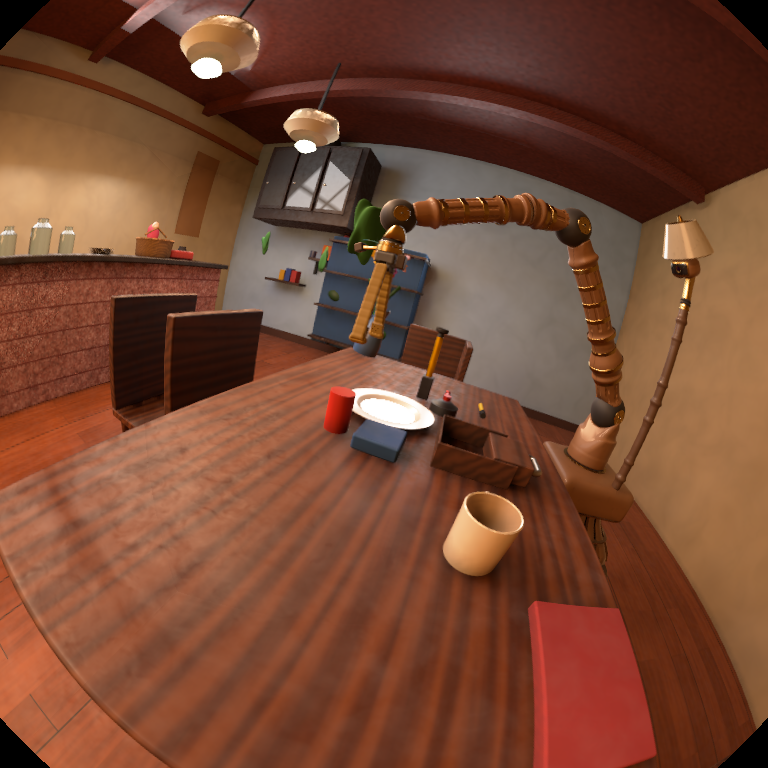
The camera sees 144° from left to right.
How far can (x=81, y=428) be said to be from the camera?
4.108 feet

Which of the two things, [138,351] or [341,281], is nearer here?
[138,351]

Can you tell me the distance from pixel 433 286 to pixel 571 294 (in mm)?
1963

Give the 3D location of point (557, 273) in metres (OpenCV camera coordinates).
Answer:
(2.371, -1.510, 3.542)

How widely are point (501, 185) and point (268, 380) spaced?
4.263 meters

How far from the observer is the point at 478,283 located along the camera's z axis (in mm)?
3863

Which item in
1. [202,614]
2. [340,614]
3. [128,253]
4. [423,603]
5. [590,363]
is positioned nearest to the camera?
[202,614]

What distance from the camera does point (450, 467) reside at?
61.3 cm

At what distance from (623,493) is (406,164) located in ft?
15.149

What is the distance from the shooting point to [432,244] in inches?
153.07

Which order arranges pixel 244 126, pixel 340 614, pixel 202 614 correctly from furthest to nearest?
pixel 244 126
pixel 340 614
pixel 202 614

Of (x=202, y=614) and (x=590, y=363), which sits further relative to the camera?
(x=590, y=363)

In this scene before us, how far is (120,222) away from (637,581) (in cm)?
594.7

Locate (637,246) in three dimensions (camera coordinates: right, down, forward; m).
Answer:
(3.706, -2.010, 3.075)

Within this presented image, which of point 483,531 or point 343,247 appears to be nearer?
point 483,531

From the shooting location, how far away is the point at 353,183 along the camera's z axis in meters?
3.349

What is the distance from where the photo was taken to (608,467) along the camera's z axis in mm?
1025

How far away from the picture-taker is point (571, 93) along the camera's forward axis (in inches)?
55.47

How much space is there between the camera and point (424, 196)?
12.272ft

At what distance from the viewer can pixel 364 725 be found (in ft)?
0.470

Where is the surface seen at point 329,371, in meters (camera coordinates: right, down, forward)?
(-0.194, -0.044, 1.078)

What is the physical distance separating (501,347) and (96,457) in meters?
4.247

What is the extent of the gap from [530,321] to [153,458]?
4264 millimetres
